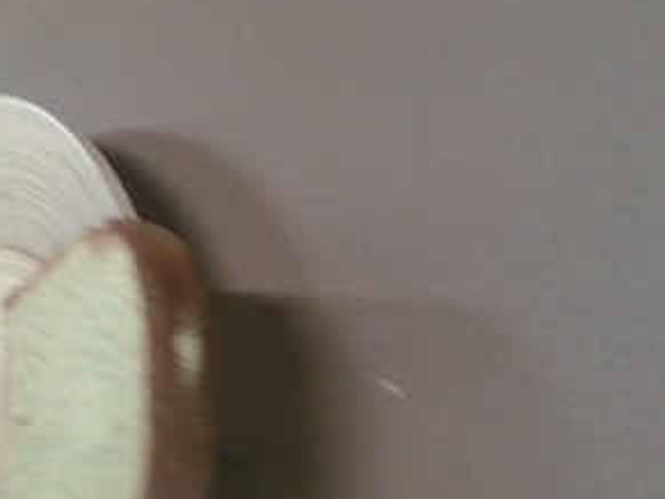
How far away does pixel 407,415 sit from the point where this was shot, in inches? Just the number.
9.9
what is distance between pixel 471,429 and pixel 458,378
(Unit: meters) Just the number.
0.014
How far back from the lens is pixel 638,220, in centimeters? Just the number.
22.6
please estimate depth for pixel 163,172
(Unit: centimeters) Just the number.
33.7
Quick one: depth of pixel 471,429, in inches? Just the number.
9.4
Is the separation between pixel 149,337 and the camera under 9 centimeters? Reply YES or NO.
NO
